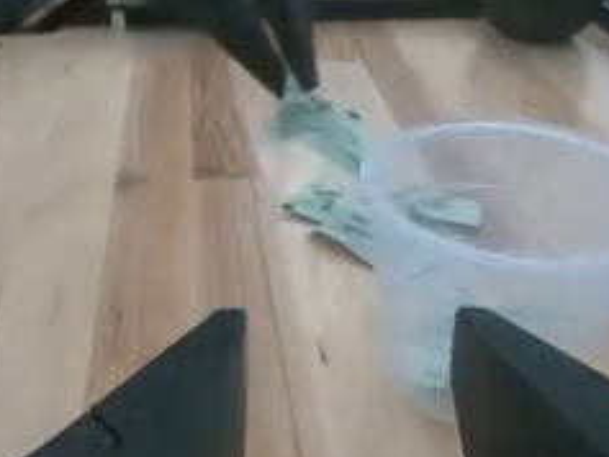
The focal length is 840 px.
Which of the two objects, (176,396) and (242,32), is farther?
(242,32)

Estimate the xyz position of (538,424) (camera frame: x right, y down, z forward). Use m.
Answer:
(0.022, 0.019, 0.082)

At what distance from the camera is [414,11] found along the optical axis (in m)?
0.75

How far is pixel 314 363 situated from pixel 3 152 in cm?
25.9

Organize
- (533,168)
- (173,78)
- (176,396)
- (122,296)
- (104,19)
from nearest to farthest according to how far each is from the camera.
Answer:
(176,396) < (533,168) < (122,296) < (173,78) < (104,19)

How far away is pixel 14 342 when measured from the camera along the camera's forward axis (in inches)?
13.65

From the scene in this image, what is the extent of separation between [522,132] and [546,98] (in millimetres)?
276

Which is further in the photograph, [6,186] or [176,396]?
[6,186]

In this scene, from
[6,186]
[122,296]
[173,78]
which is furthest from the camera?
[173,78]

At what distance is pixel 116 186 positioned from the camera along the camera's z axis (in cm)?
46.1

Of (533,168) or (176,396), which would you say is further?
(533,168)

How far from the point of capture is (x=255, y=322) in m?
0.36

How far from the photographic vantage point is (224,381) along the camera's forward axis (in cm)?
8.4

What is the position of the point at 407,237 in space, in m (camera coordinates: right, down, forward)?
(0.033, 0.003, 0.278)

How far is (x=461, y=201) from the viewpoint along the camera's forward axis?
1.095 feet

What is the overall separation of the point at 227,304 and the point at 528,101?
31.0 centimetres

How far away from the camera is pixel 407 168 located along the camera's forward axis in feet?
1.08

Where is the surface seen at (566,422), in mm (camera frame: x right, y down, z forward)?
(23, 17, 76)

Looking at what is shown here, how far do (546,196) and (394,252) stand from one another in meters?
0.08

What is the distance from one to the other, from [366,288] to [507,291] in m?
0.13

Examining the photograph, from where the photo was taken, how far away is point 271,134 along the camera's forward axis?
20.70 inches

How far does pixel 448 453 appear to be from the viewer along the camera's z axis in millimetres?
303

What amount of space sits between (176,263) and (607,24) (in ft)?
1.64
